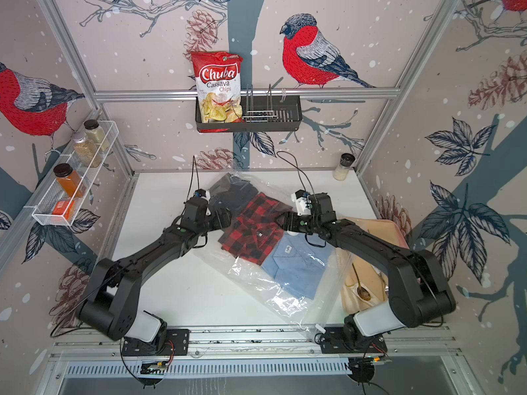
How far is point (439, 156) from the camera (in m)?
0.792
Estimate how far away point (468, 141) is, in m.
0.697
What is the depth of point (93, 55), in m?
0.857
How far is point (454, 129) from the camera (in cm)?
73.6
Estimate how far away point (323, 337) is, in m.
0.743
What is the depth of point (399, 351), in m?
0.726
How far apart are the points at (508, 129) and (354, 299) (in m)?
0.630
